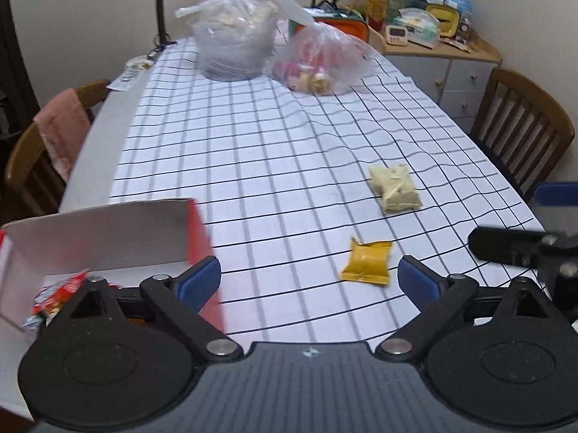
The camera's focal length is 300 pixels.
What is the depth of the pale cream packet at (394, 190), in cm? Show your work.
Real span ≈ 7.1 cm
Edge pixels: (384, 165), (403, 212)
Span in the image = √((403 − 384)² + (212 − 165)²) = 51 px
Depth = focal length × real span ÷ span in the image = 300 × 7.1 ÷ 51 = 41.8 cm
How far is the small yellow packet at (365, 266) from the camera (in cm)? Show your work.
Real span ≈ 4.8 cm
Edge pixels: (363, 282), (369, 242)
Span in the image = √((369 − 363)² + (282 − 242)²) = 40 px
Depth = focal length × real span ÷ span in the image = 300 × 4.8 ÷ 40 = 36.0 cm
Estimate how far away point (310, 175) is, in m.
0.45
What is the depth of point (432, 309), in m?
0.07
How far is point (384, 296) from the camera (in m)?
0.32
